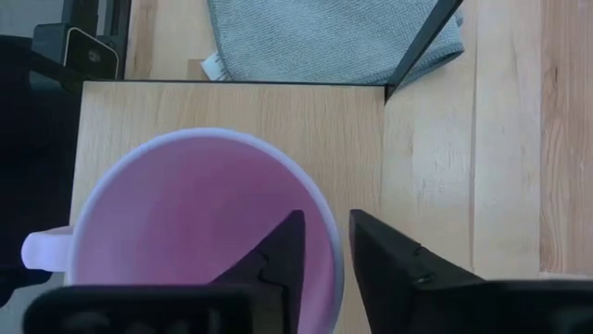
farther object (the surface at <483, 113> | the low wooden shelf at <232, 106>) - the surface at <483, 113>
estimated 3D distance, the low wooden shelf at <232, 106> to the surface at <62, 53> - 11.2 centimetres
Euclidean the surface at <416, 52>–the surface at <372, 312> - 10.1 centimetres
the surface at <372, 312> camera distance - 8.2 centimetres
depth to the surface at <516, 182> - 21.0 centimetres
